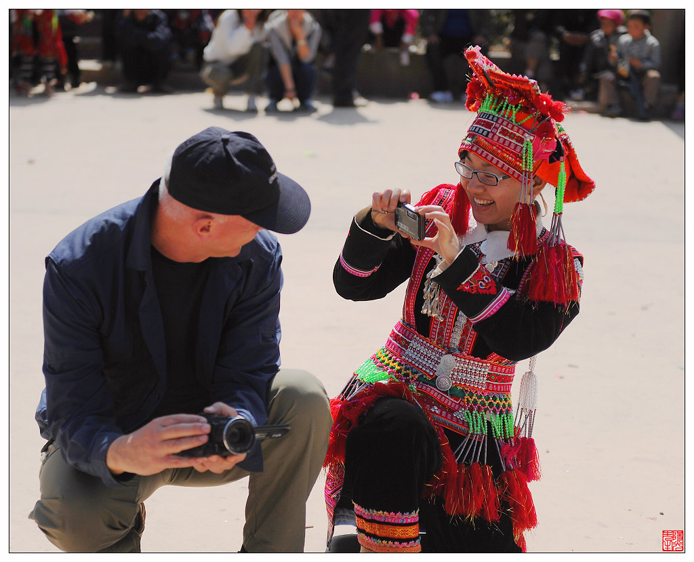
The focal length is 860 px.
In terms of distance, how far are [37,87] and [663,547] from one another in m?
9.93

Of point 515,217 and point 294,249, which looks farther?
point 294,249

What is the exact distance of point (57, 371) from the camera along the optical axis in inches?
86.9

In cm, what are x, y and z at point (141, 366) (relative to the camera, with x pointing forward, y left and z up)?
(238, 57, -24)

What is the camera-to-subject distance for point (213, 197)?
7.00ft

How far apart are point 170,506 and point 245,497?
0.84 ft

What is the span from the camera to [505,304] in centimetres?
248

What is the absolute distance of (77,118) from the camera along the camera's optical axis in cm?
909

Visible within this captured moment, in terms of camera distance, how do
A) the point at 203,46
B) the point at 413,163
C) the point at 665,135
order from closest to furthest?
the point at 413,163 < the point at 665,135 < the point at 203,46

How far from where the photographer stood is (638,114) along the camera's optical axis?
10.0m

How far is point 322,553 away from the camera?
2.54m

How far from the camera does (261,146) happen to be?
221 cm

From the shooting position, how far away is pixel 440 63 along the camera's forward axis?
1067cm

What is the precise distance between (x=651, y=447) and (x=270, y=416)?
5.83 feet

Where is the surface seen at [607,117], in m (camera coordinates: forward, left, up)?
(10.17, -3.08, 1.93)

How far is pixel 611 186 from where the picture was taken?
736cm

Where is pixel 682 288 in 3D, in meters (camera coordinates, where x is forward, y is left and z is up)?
(5.16, -2.01, -0.04)

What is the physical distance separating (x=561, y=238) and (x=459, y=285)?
0.40m

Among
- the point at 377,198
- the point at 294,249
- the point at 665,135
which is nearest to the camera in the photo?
the point at 377,198

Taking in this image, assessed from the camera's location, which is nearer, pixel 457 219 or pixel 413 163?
pixel 457 219

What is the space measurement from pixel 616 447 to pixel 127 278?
2.12 metres

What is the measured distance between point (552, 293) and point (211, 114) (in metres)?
7.60

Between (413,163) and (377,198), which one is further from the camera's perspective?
(413,163)
